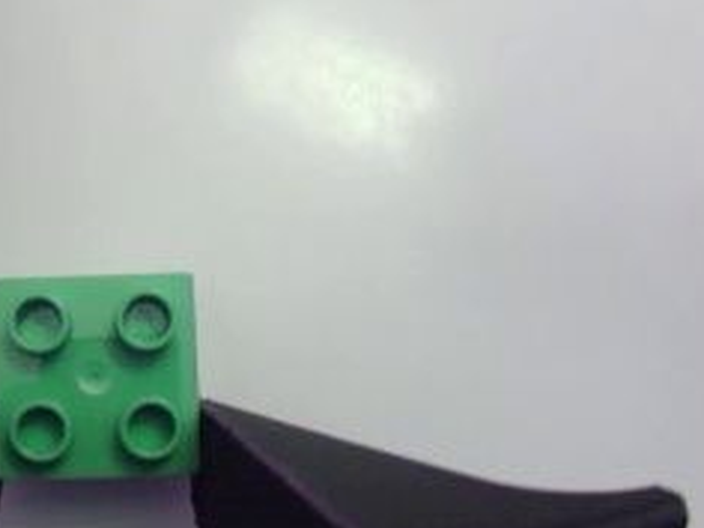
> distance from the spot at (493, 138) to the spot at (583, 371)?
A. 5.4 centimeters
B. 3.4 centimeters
A. 5.4 centimeters
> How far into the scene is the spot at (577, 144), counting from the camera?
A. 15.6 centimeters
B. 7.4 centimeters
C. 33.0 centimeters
A. 15.6 centimeters
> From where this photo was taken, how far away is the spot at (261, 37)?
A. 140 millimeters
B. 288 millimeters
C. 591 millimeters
A. 140 millimeters
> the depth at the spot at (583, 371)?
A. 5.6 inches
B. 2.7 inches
A. 5.6 inches
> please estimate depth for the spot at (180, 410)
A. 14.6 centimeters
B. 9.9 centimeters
B. 9.9 centimeters
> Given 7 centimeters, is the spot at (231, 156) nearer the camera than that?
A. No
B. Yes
A. No
